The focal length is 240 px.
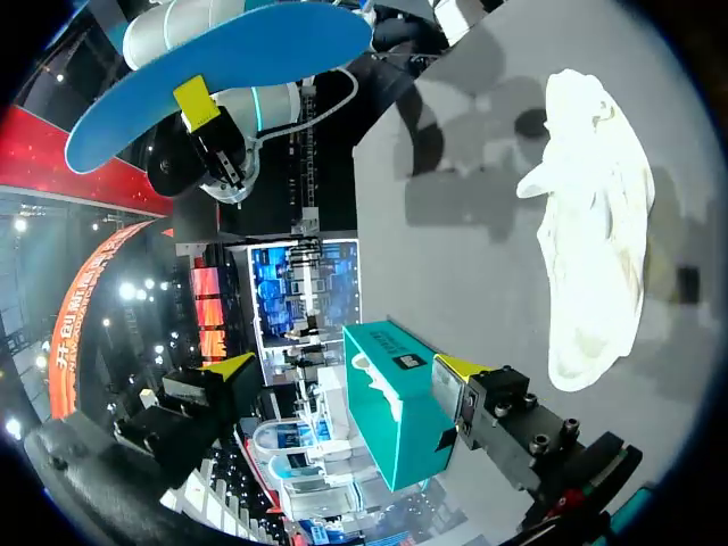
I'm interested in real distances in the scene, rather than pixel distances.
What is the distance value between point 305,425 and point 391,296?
611.3cm

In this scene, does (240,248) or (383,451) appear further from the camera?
(240,248)

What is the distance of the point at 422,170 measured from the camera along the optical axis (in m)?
0.46

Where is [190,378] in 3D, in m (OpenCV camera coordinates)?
(-0.055, 0.035, 0.060)

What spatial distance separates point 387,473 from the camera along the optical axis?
0.42m

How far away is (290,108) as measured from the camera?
333mm

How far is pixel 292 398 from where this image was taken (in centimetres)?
583.0

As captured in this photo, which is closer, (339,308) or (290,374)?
(339,308)

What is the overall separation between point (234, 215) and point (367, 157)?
1.95m

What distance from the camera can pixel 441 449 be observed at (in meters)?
0.38

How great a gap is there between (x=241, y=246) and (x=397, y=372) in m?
6.13

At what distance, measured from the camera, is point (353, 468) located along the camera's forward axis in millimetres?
4196

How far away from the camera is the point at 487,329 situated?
0.33 meters

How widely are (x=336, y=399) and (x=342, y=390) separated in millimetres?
254

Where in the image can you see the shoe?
(592, 251)

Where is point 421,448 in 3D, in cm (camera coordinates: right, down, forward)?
(12.4, 33.6, 35.7)

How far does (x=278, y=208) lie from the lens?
91.73 inches

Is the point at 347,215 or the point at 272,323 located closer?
the point at 347,215
